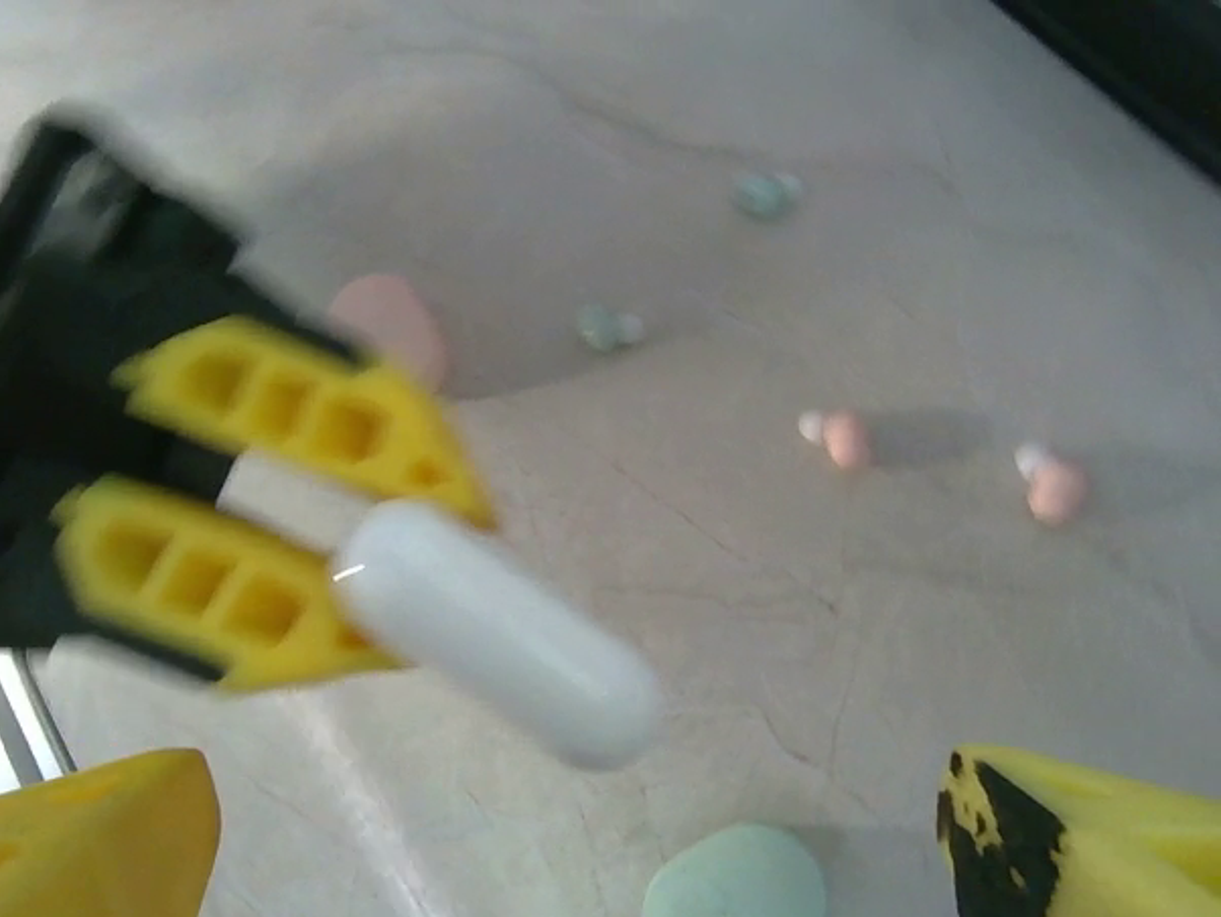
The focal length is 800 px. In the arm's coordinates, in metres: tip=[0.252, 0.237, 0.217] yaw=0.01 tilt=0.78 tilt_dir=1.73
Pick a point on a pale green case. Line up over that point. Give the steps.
Pale green case: pixel (735, 899)
Where the gripper would land: (606, 780)
Offset right in the picture ≈ 0.022 m
Offset up in the picture ≈ -0.040 m
Picture right, in the arm's axes = (cos(yaw), sin(yaw)) = (cos(0.01), sin(0.01)) = (1.000, 0.010)
Picture up, in the arm's axes = (-sin(yaw), cos(yaw)) = (-0.010, 1.000)
Move = offset right × picture right + offset up × picture up = 0.022 × (1.000, 0.010) + (-0.040) × (-0.010, 1.000) = (0.022, -0.040) m
Goal = tip + move = (0.252, 0.237) + (0.022, -0.040) = (0.274, 0.197) m
Distance to move = √(0.022² + (-0.040)²) = 0.046 m
Lined up already (within 0.02 m)? 0.046 ≥ 0.02, so no
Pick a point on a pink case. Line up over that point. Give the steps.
Pink case: pixel (390, 325)
Where the gripper would land: (606, 780)
Offset right in the picture ≈ -0.103 m
Offset up in the picture ≈ 0.174 m
Picture right, in the arm's axes = (cos(yaw), sin(yaw)) = (cos(0.01), sin(0.01)) = (1.000, 0.010)
Picture up, in the arm's axes = (-sin(yaw), cos(yaw)) = (-0.010, 1.000)
Move = offset right × picture right + offset up × picture up = -0.103 × (1.000, 0.010) + 0.174 × (-0.010, 1.000) = (-0.105, 0.173) m
Goal = tip + move = (0.252, 0.237) + (-0.105, 0.173) = (0.147, 0.410) m
Distance to move = √((-0.105)² + 0.173²) = 0.202 m
Lined up already (within 0.02 m)? 0.202 ≥ 0.02, so no
